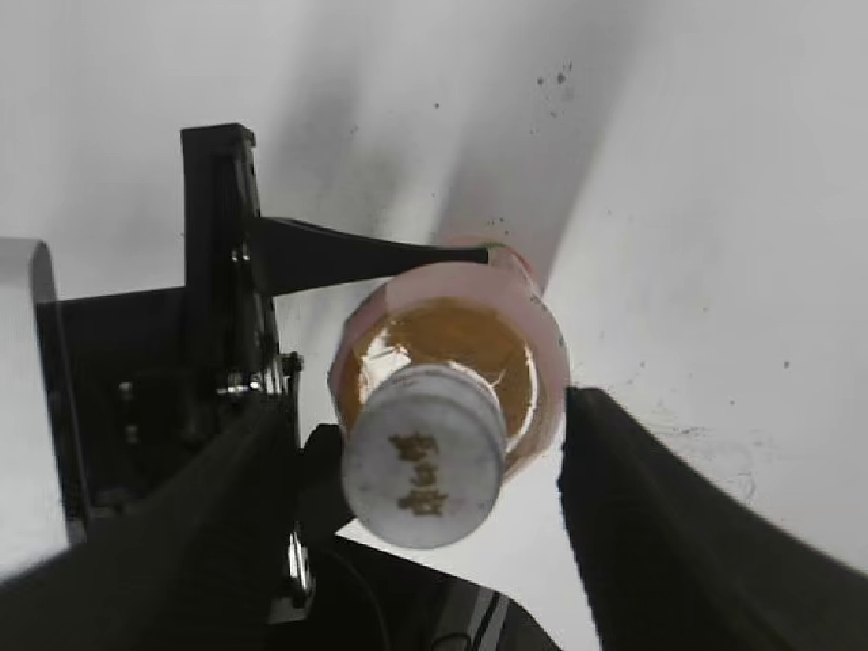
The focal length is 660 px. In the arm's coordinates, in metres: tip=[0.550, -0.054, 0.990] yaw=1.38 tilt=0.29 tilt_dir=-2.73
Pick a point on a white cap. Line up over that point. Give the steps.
White cap: pixel (426, 446)
Spot straight below the gripper: (431, 439)
Offset right in the picture ≈ 0.000 m
Offset up in the picture ≈ 0.001 m
Picture right, in the arm's axes = (cos(yaw), sin(yaw)) = (cos(1.38), sin(1.38)) = (0.190, 0.982)
Picture up, in the arm's axes = (-sin(yaw), cos(yaw)) = (-0.982, 0.190)
Move = offset right × picture right + offset up × picture up = 0.000 × (0.190, 0.982) + 0.001 × (-0.982, 0.190) = (-0.001, 0.000) m
Goal = tip + move = (0.550, -0.054) + (-0.001, 0.000) = (0.549, -0.054) m
Distance to move = √((-0.001)² + 0.000²) = 0.001 m
Lined up before the move (within 0.02 m)? 0.001 < 0.02, so yes
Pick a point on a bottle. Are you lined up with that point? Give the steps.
Bottle: pixel (408, 387)
Spot straight below the gripper: (431, 439)
Offset right in the picture ≈ -0.004 m
Offset up in the picture ≈ 0.009 m
Picture right, in the arm's axes = (cos(yaw), sin(yaw)) = (cos(1.38), sin(1.38)) = (0.190, 0.982)
Picture up, in the arm's axes = (-sin(yaw), cos(yaw)) = (-0.982, 0.190)
Move = offset right × picture right + offset up × picture up = -0.004 × (0.190, 0.982) + 0.009 × (-0.982, 0.190) = (-0.010, -0.002) m
Goal = tip + move = (0.550, -0.054) + (-0.010, -0.002) = (0.540, -0.056) m
Distance to move = √((-0.010)² + (-0.002)²) = 0.010 m
Lined up (within 0.02 m)? 0.010 < 0.02, so yes
